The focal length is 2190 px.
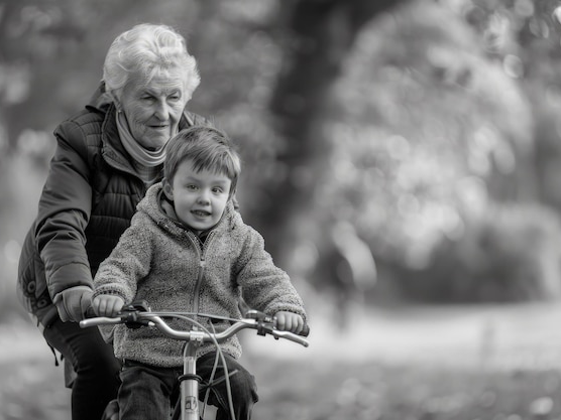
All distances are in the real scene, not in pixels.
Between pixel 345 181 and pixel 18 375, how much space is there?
180 inches

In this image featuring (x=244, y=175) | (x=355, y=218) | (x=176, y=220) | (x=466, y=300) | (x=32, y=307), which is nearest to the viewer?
(x=176, y=220)

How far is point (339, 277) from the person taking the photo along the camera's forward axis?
26.8 metres

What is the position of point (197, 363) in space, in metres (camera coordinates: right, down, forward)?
(-0.26, 0.49, 6.97)

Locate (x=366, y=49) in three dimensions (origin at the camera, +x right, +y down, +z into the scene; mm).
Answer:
(972, -1807, 24687)

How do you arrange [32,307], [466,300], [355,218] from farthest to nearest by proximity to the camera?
[466,300] > [355,218] > [32,307]

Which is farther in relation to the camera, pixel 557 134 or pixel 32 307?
pixel 557 134

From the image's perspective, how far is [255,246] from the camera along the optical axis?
23.7 feet

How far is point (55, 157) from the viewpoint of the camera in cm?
792

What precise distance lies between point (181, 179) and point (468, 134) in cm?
1919

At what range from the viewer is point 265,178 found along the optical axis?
22.5 metres

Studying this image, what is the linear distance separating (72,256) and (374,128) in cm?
1854

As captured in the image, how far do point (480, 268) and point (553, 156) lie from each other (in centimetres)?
1226

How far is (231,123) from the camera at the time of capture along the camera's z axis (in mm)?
21125

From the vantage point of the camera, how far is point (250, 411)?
22.4 ft

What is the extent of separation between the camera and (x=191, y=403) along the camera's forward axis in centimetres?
641

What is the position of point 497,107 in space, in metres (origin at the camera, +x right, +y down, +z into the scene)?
(2.45, -1.16, 24.67)

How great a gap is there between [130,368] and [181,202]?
1.77 feet

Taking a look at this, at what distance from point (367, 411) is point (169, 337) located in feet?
40.7

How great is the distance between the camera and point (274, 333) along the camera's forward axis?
6.44m

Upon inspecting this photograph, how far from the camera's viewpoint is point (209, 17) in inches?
870

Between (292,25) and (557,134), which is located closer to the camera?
(292,25)

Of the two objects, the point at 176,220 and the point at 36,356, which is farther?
the point at 36,356
